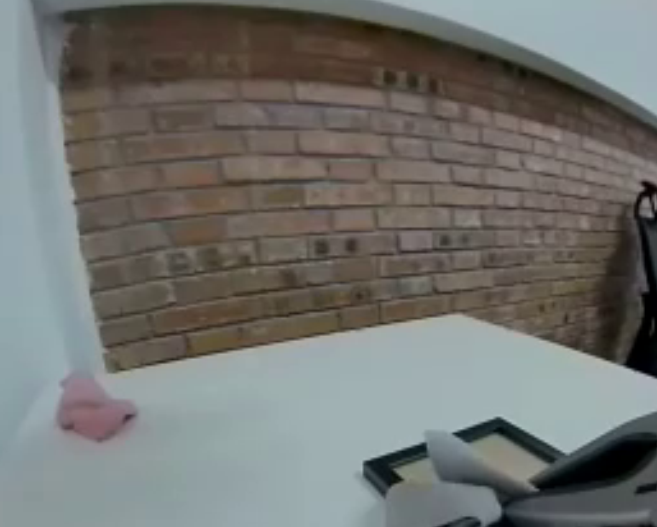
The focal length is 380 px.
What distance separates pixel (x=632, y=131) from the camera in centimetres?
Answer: 150.6 centimeters.
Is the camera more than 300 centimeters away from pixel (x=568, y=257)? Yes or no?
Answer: No.
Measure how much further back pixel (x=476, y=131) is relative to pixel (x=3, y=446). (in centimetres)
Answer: 65.7 centimeters.
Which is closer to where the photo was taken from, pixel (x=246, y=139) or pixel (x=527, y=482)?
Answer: Pixel (x=527, y=482).
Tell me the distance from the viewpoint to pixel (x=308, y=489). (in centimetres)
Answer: 25.5 centimeters.
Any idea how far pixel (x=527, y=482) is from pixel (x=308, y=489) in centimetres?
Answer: 16.0 centimeters.
